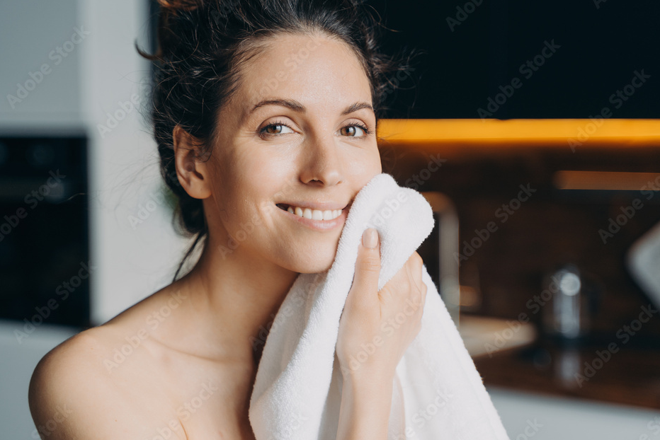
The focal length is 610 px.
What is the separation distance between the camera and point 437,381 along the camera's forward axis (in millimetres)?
946

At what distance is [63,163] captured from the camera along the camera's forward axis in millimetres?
2436

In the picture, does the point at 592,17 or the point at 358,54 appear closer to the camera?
the point at 358,54

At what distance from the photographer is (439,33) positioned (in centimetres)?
188

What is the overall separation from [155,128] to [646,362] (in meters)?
1.73

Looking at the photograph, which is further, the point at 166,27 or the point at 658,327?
the point at 658,327

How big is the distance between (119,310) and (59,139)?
2.41 feet

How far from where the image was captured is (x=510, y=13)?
181 cm

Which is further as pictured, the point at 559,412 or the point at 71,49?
the point at 71,49

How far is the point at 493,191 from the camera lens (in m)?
2.46

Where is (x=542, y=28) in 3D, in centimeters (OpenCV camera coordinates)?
(62, -56, 178)

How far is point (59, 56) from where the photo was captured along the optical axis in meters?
2.39

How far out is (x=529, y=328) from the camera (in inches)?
92.4

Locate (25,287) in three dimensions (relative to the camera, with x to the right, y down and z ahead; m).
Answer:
(-1.33, 0.29, 2.64)

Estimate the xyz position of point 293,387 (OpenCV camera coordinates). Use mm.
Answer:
(-51, 233, 848)

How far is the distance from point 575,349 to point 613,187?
2.04 feet

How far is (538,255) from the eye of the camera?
2407 mm

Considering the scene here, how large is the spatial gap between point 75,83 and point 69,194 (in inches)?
17.9

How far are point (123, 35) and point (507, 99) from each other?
152 centimetres

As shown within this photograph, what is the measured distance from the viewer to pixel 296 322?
0.94 meters

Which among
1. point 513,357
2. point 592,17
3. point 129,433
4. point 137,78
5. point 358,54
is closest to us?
point 129,433

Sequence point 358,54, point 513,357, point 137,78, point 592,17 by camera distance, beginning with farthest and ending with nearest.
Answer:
1. point 137,78
2. point 513,357
3. point 592,17
4. point 358,54

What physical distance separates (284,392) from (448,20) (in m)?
1.39
